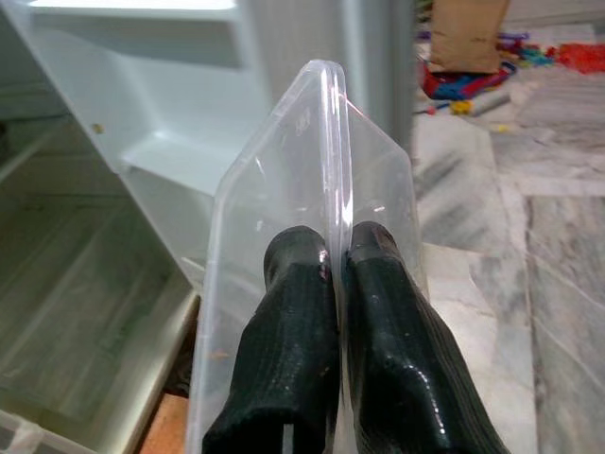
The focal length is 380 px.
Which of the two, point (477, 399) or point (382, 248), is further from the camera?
point (382, 248)

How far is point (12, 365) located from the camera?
1.742 feet

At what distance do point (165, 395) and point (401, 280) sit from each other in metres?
0.77

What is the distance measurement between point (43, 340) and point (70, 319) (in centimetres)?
5.1

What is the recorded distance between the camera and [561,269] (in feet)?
3.05

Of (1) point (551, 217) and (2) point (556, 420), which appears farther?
(1) point (551, 217)

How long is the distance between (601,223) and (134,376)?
1162 millimetres

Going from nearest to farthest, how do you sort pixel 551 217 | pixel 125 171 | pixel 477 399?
pixel 477 399
pixel 125 171
pixel 551 217

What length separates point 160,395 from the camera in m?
0.71

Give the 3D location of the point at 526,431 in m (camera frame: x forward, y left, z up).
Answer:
(0.726, -0.424, -0.392)

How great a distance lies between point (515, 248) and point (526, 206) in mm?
164

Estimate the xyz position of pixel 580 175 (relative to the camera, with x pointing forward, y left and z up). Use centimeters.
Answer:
(111.9, -81.7, 14.6)

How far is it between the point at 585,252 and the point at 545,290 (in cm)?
16.3

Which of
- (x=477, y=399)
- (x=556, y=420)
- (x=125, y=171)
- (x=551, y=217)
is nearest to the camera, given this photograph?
(x=477, y=399)

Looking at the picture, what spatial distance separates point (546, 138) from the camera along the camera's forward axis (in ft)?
4.13

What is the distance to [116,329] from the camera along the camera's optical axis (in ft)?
2.40

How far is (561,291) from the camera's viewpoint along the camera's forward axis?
0.89 m

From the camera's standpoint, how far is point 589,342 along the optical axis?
810 millimetres

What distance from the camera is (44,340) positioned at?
579 millimetres

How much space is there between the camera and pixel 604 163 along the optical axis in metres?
1.13

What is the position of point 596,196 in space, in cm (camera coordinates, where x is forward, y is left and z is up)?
(105.5, -81.1, 8.0)

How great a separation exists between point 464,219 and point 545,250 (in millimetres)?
213

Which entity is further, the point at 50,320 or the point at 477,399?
the point at 50,320
